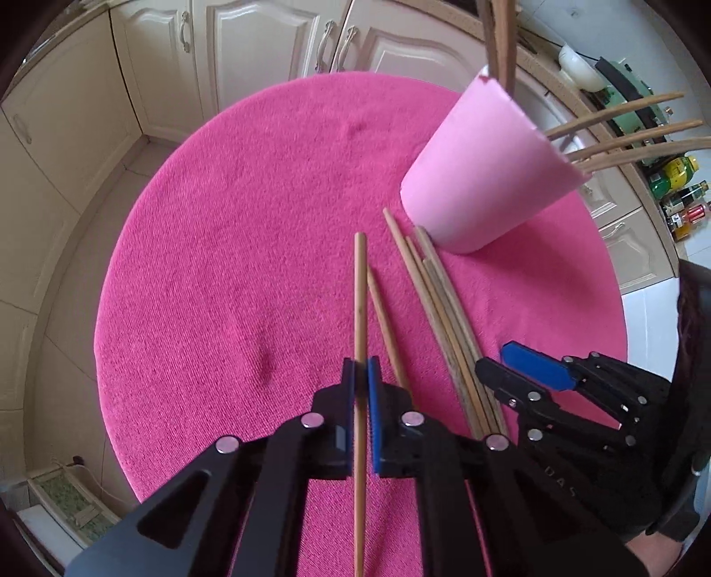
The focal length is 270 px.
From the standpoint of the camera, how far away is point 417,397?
0.149 metres

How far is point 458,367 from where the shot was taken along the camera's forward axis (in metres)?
0.156

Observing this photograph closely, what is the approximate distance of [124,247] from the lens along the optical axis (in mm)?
121

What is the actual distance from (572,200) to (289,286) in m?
0.381

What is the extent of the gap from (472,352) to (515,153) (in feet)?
0.391

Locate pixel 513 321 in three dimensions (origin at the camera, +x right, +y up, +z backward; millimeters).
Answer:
(118, -18, -183)

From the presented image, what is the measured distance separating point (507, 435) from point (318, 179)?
0.726ft

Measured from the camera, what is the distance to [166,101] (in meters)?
0.571

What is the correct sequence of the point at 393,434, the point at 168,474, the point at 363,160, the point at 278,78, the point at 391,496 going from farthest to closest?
the point at 278,78 > the point at 363,160 > the point at 391,496 > the point at 168,474 > the point at 393,434

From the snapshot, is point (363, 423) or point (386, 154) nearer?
point (363, 423)

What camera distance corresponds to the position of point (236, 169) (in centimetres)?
15.3

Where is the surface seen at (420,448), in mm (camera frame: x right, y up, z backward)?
(18, -44, -69)

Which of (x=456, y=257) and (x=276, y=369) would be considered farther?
(x=456, y=257)

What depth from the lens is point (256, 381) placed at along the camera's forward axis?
5.00 inches

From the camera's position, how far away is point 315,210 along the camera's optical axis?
0.161 metres

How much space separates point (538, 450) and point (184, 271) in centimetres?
19.5

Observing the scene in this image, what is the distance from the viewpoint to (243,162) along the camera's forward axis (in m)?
0.156

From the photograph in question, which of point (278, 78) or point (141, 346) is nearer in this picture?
point (141, 346)

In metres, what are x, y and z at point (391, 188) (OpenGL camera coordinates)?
(0.024, 0.076, -0.181)

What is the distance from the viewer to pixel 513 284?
0.192 metres

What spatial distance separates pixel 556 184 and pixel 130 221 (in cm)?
24.3

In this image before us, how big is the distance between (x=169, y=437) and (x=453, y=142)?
21.6cm

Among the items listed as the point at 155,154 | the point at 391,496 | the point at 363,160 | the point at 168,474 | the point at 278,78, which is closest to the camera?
the point at 168,474
